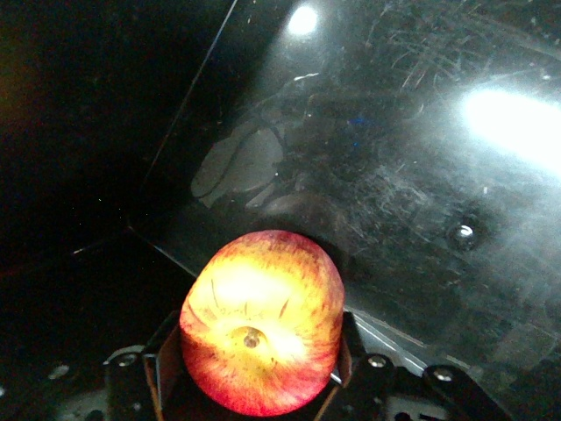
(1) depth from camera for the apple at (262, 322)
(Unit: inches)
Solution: 4.8 inches
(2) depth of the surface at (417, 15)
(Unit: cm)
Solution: 13.9 centimetres
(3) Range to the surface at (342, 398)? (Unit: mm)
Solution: 89 millimetres
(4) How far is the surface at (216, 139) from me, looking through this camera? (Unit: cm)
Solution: 17.5 centimetres
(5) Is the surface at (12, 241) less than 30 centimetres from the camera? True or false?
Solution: true
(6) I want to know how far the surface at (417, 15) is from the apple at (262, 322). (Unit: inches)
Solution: 5.4 inches
